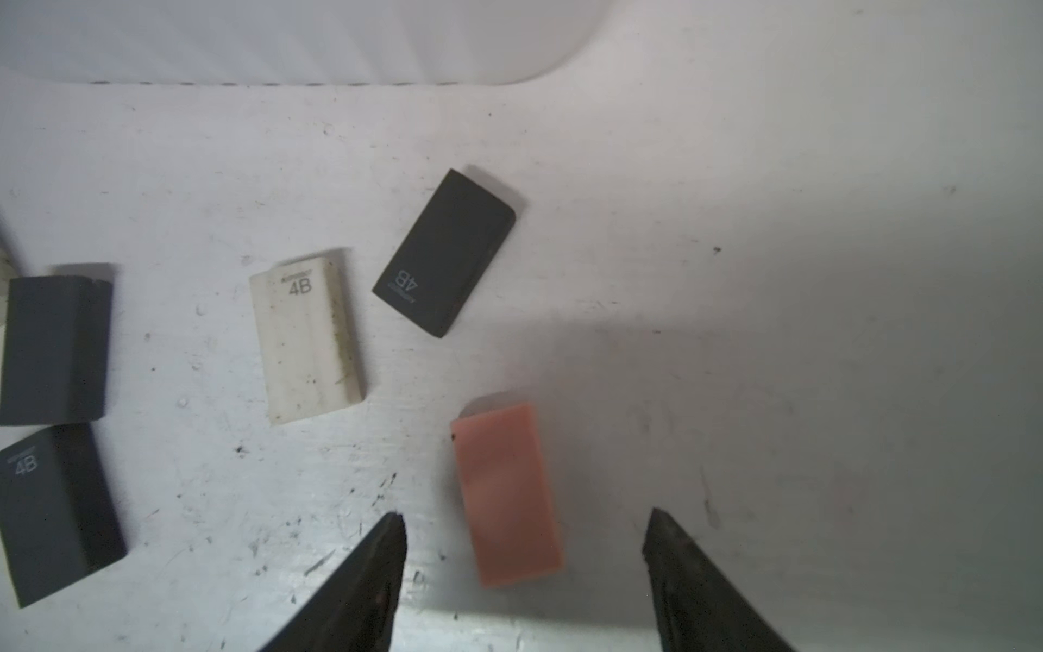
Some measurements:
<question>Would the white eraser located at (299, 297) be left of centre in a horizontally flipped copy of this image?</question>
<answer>no</answer>
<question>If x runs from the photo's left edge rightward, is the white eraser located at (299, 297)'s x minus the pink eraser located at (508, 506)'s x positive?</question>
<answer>no</answer>
